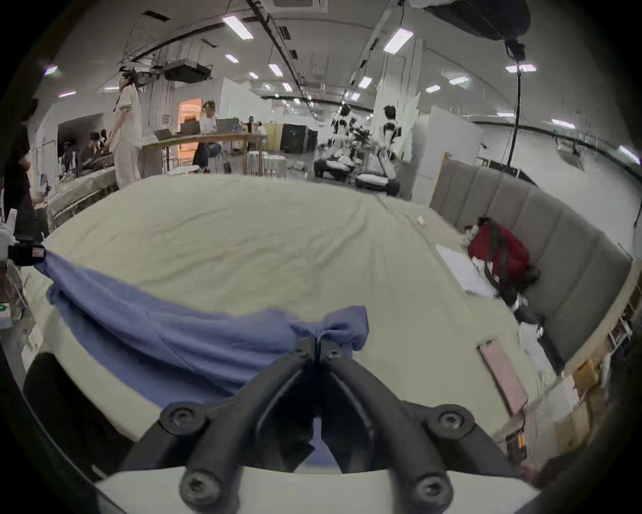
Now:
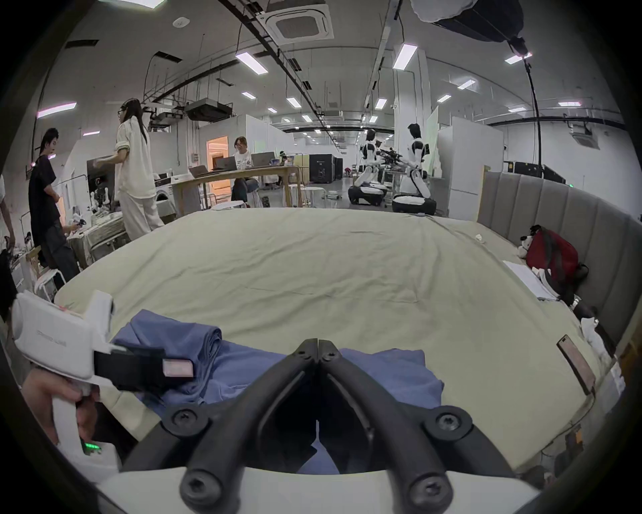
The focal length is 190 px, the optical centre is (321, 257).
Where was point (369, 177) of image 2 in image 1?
[337, 152]
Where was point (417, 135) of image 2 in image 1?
[392, 116]
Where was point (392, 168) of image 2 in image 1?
[362, 145]
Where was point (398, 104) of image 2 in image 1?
[382, 86]
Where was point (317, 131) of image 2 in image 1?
[296, 100]
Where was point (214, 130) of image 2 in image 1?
[189, 91]
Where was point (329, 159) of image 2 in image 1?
[303, 130]
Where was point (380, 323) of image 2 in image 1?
[253, 286]
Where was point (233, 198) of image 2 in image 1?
[194, 162]
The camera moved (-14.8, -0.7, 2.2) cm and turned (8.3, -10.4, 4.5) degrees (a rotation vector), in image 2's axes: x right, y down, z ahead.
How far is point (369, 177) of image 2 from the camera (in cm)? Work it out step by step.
Match in image 1: (337, 152)
Lens distortion: too large to triangulate
Depth by eye: about 353.9 cm
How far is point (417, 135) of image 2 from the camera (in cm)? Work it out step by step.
Match in image 1: (392, 116)
Lens distortion: too large to triangulate
Depth by eye: about 227.3 cm
